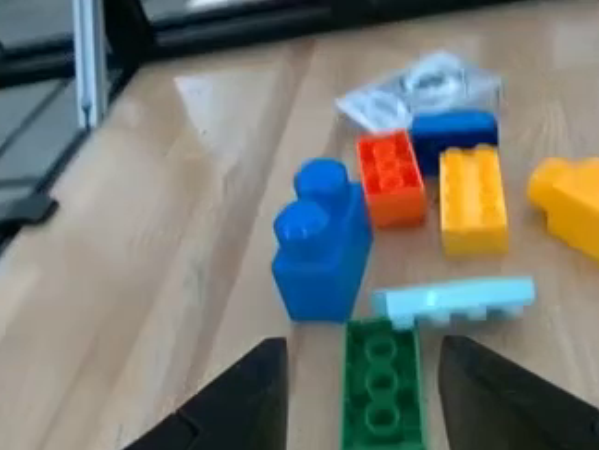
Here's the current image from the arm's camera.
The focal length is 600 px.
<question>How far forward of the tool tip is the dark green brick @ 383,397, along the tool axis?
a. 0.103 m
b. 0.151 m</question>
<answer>a.</answer>
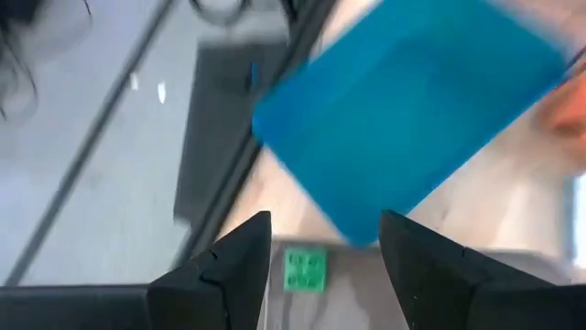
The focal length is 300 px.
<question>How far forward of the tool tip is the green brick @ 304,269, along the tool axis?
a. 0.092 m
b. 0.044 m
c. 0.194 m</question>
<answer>a.</answer>
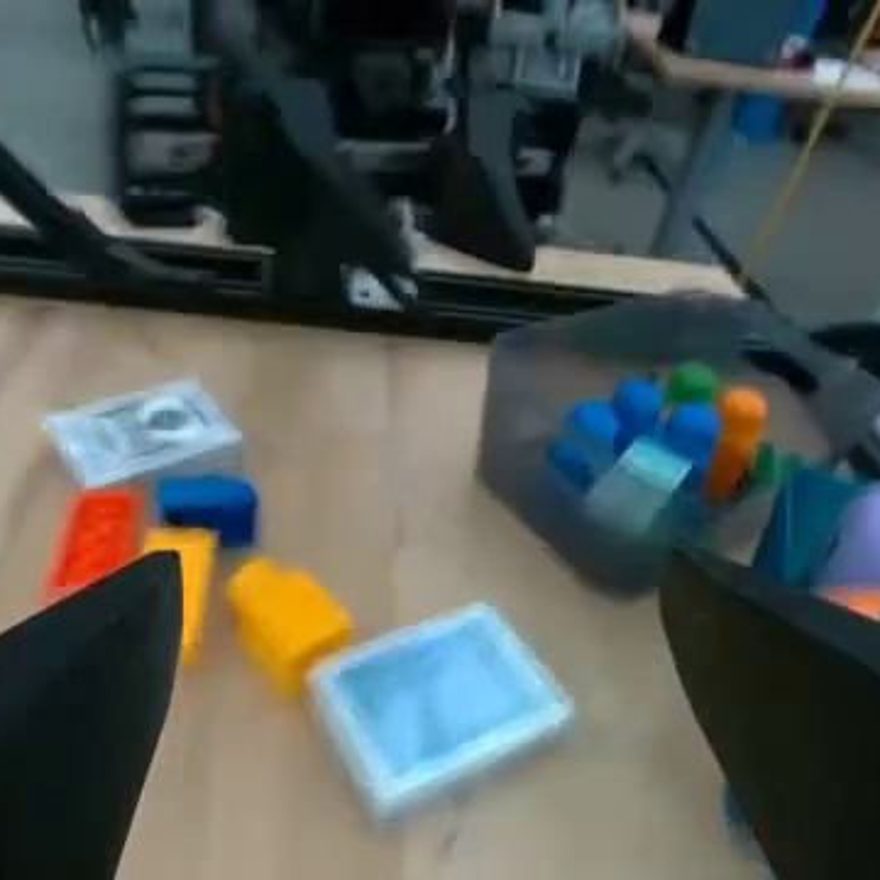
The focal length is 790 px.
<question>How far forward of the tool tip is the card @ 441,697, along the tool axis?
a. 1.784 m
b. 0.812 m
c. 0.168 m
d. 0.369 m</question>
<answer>c.</answer>
